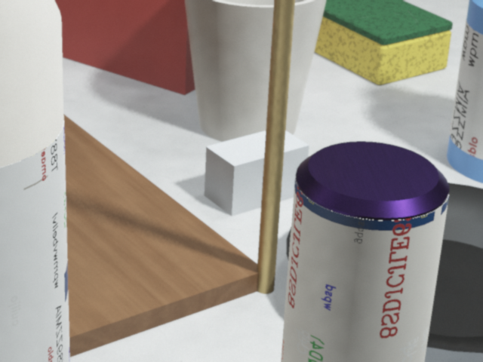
> When you look at this photo, can you tell me which of the two, the surface at x=463, y=53 or the sponge located at x=383, y=39, is positioned farther away from the camera that took it?
the sponge located at x=383, y=39
> Which is the far one, the surface at x=259, y=194 or the surface at x=275, y=78?
the surface at x=259, y=194
> Estimate depth: the block located at x=245, y=171. Answer in mm. A rough figure will do.
636 mm
> depth from camera for the surface at x=1, y=118
Answer in mm. A rough figure will do.
352 mm
